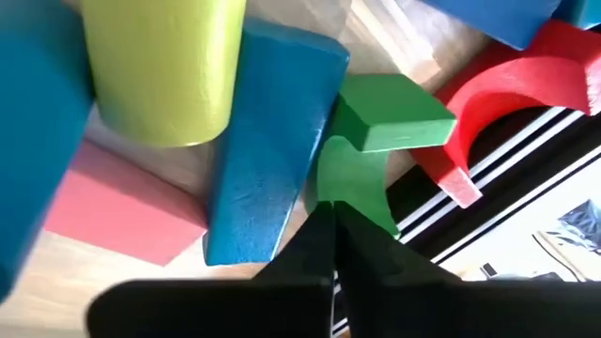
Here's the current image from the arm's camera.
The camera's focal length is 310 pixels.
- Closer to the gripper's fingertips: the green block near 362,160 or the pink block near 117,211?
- the green block
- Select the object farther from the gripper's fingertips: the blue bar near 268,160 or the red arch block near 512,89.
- the red arch block
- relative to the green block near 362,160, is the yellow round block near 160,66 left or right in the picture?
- left
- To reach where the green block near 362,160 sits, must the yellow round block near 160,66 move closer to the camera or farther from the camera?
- farther
